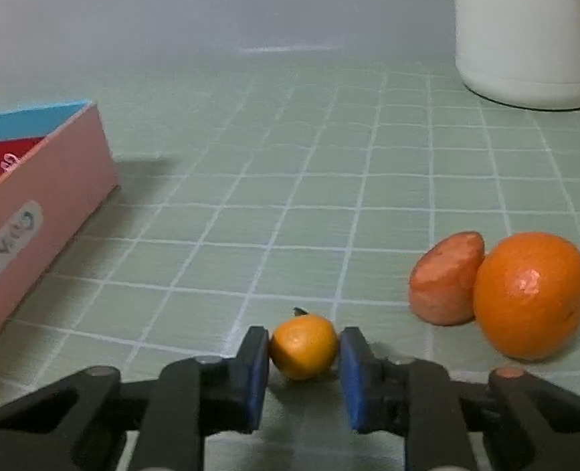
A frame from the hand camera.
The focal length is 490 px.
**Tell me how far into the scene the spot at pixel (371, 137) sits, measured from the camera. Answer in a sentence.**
It's roughly 320 mm from the lens.

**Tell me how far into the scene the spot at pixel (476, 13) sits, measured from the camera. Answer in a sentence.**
It's roughly 314 mm from the lens.

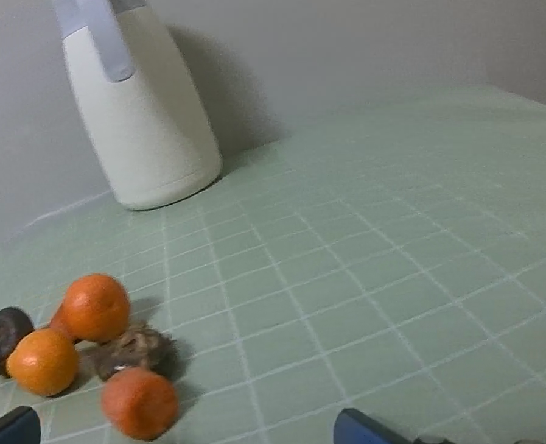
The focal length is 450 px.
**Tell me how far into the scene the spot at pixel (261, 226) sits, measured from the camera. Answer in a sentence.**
It's roughly 364 mm from the lens.

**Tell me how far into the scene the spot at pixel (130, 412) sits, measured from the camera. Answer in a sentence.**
It's roughly 170 mm from the lens.

